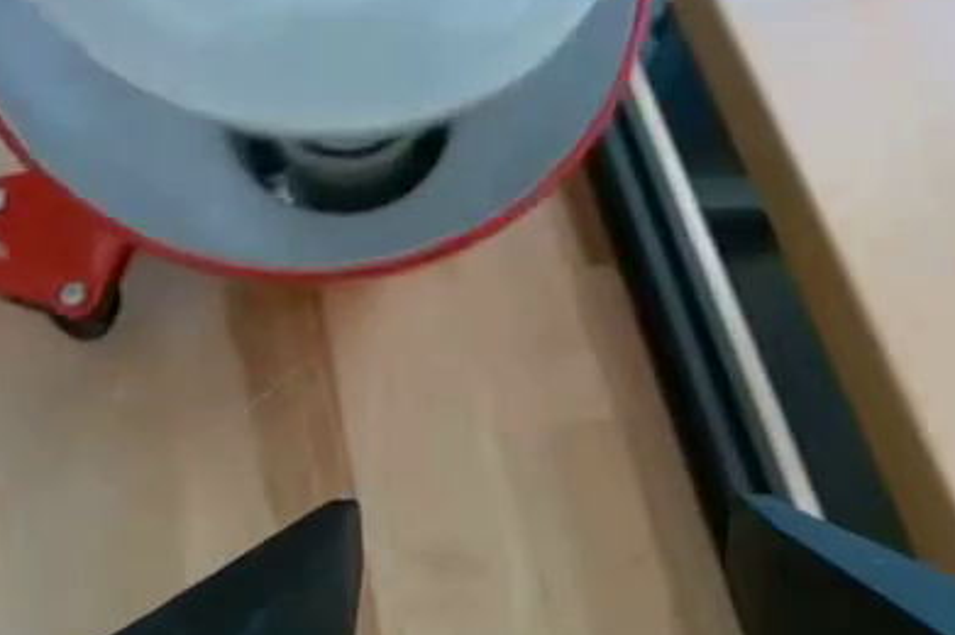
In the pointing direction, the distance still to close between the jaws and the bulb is 0.022 m.
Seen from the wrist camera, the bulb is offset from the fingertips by 0.037 m to the left.
